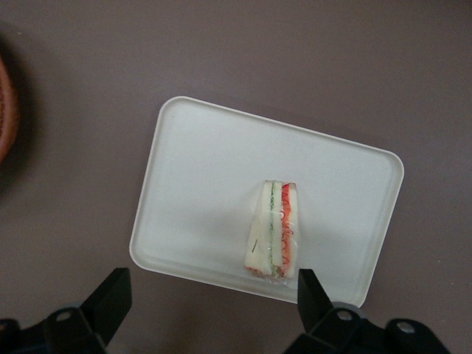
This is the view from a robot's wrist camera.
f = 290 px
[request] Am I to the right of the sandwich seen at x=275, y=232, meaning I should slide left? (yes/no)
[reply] No.
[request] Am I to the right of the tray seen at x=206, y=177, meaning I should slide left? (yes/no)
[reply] Yes.
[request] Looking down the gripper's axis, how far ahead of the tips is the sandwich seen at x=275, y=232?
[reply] 8.0 inches more.
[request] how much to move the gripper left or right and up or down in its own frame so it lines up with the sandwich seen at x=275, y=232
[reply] It's 2.4 inches right and 1.9 inches down in the gripper's frame.
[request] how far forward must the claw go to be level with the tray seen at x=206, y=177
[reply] 10.7 inches ahead.
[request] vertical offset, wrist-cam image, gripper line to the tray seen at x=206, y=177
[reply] I'd say 0.5 inches up.
